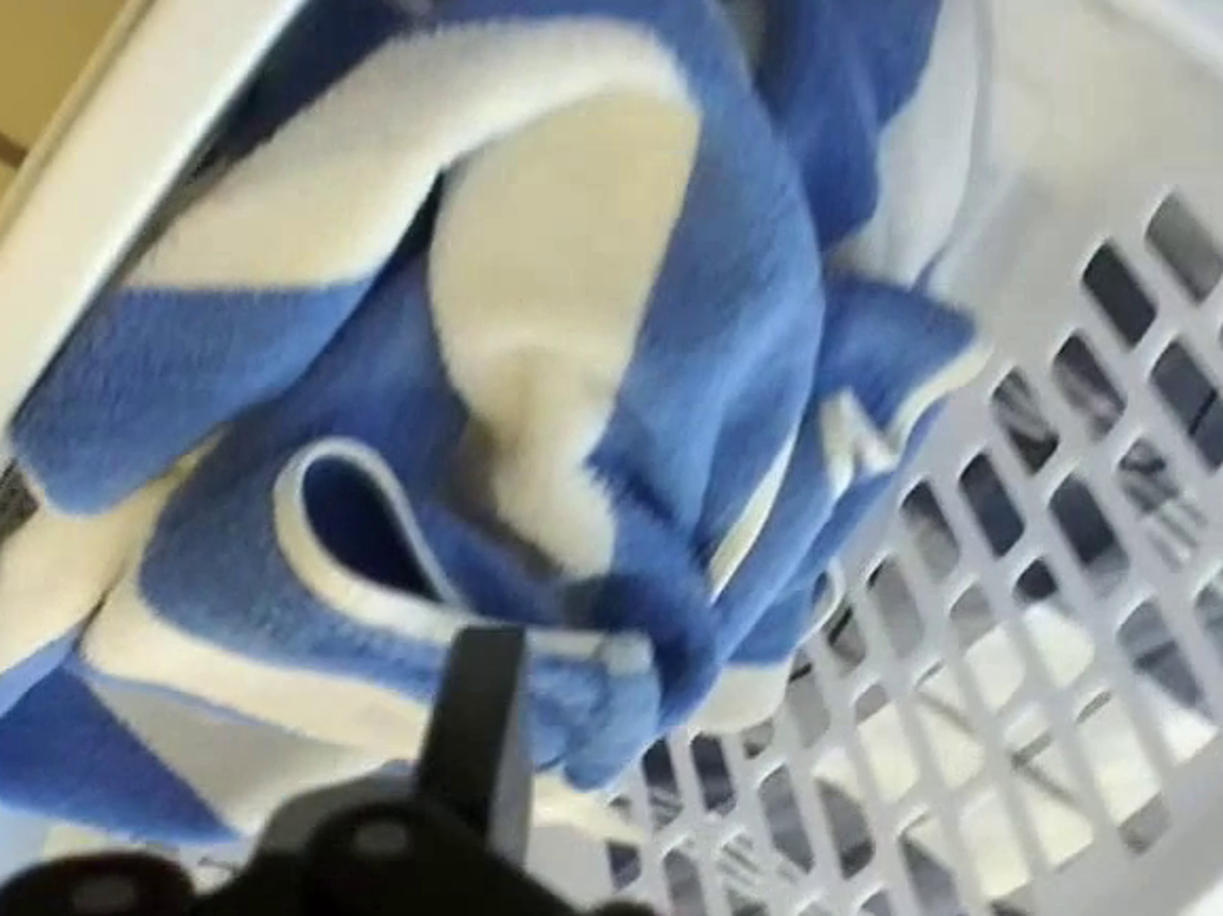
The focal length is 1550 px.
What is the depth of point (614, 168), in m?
0.358
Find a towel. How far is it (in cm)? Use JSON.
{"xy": [517, 362], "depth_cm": 38.2}
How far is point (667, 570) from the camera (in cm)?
40.8
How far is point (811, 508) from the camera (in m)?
0.452
